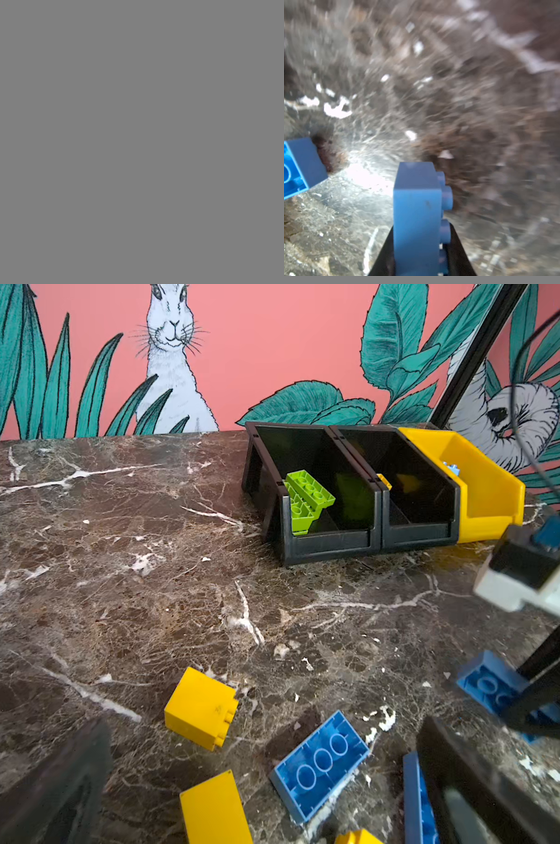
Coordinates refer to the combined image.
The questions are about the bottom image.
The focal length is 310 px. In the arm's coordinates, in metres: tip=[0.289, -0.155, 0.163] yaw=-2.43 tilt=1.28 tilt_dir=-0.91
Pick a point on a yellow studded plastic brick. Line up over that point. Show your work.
Yellow studded plastic brick: pixel (202, 707)
Spot straight below the gripper: (220, 816)
Offset right in the picture ≈ -0.017 m
Offset up in the picture ≈ 0.054 m
Picture right, in the arm's axes = (cos(yaw), sin(yaw)) = (cos(-2.43), sin(-2.43)) = (-0.757, -0.653)
Picture up, in the arm's axes = (-sin(yaw), cos(yaw)) = (0.653, -0.757)
Move = offset right × picture right + offset up × picture up = -0.017 × (-0.757, -0.653) + 0.054 × (0.653, -0.757) = (0.048, -0.030) m
New position = tip + move = (0.289, -0.155) + (0.048, -0.030) = (0.337, -0.185) m
Distance to move = √(0.048² + (-0.030)²) = 0.057 m
Already lined up (within 0.02 m)? 0.057 ≥ 0.02, so no
